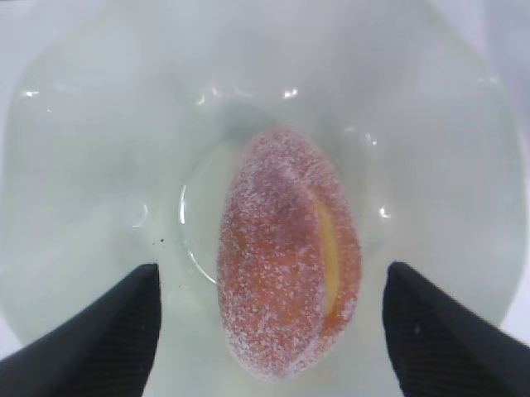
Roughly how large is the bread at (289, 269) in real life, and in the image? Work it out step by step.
Actual size ~ 11.5 cm
Edge pixels: (289, 130), (289, 375)
Apparent size = 375 - 130 = 245 px
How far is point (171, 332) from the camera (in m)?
0.220
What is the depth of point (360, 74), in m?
0.203
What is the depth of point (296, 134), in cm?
20.6
